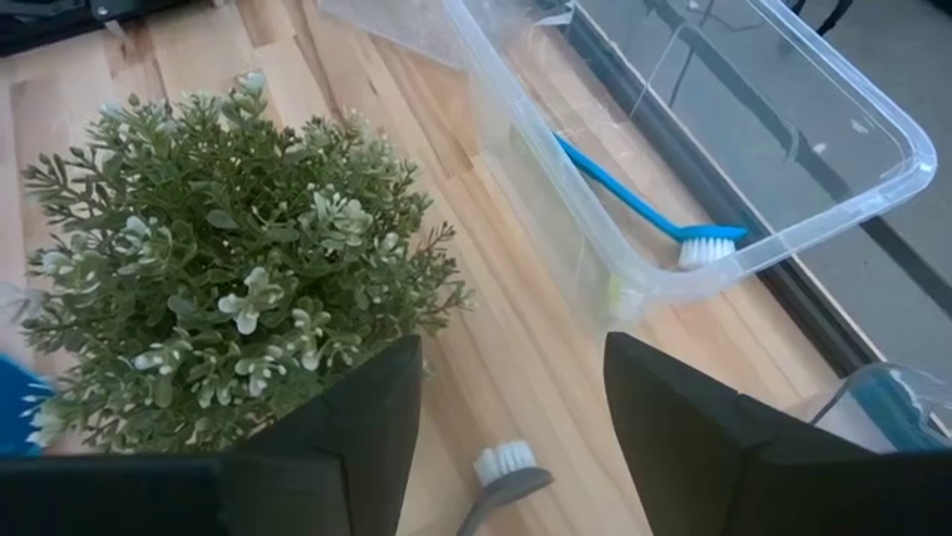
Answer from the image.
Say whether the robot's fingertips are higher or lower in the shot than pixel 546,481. higher
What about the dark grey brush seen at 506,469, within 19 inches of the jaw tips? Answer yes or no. yes
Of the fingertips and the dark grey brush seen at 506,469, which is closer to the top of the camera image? the fingertips
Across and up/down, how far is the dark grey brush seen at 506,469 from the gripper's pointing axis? right: 0.4 inches, down: 6.2 inches
